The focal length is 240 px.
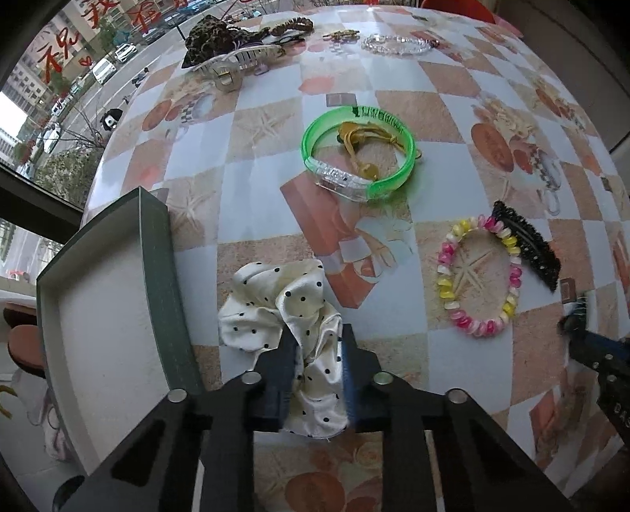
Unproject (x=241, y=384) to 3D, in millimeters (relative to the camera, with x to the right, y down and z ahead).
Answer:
(-25, 43, 72)

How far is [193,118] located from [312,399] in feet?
0.858

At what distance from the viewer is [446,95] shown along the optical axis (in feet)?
0.568

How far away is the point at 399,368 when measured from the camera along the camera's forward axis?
125 millimetres

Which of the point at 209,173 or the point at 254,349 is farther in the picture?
the point at 209,173

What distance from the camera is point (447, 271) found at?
0.130 meters

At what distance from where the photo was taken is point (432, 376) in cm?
12.1

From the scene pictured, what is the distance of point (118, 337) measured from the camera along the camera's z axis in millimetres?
143

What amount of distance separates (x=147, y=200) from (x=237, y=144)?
0.085 m

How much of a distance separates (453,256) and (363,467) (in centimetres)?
14.8

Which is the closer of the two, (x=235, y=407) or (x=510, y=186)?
(x=235, y=407)

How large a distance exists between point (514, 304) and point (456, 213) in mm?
73

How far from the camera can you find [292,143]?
173 mm

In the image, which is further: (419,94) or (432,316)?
(419,94)

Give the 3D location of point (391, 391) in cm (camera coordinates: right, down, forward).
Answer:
(2.5, 4.4, 6.9)

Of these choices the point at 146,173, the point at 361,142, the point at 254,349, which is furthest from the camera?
the point at 146,173

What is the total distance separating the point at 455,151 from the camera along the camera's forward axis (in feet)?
0.512

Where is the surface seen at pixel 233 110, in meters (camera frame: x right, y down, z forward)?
(-0.077, -0.138, 0.193)

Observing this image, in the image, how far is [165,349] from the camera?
110 mm

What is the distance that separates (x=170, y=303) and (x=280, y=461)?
12.6 centimetres

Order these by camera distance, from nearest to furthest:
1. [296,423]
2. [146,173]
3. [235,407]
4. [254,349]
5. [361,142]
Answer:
[235,407] < [296,423] < [254,349] < [361,142] < [146,173]

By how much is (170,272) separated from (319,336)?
0.112 m

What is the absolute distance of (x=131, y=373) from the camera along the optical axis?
0.443 feet
